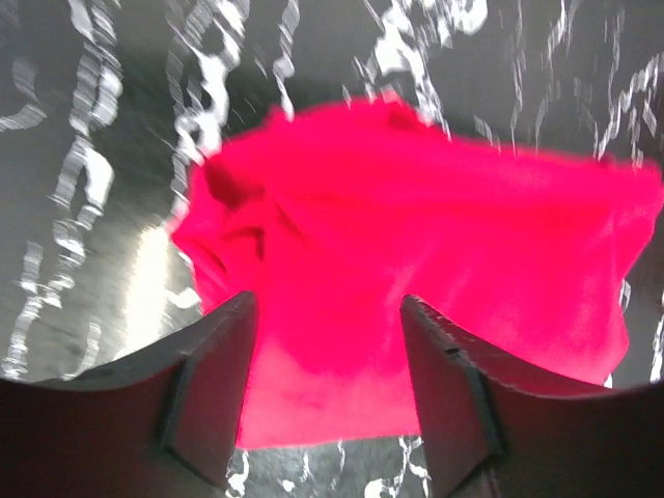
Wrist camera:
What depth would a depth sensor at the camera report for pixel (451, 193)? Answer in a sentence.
The estimated depth of pixel (451, 193) from the camera is 0.220 m.
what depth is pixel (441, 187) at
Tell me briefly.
Along the camera's viewing axis, pixel (441, 187) is 0.218 m out.
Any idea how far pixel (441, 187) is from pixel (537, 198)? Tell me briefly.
The distance from pixel (441, 187) to pixel (537, 198) is 0.059 m.
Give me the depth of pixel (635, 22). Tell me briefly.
The depth of pixel (635, 22) is 0.246 m.
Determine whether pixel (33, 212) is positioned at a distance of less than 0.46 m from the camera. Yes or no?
yes
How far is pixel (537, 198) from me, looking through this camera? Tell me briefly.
The image puts pixel (537, 198) at a depth of 0.228 m.
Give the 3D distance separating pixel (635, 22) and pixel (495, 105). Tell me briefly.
The 3D distance between pixel (635, 22) and pixel (495, 105) comes to 0.105 m.
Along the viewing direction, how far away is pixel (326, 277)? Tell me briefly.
In camera coordinates, pixel (326, 277) has a depth of 0.208 m.
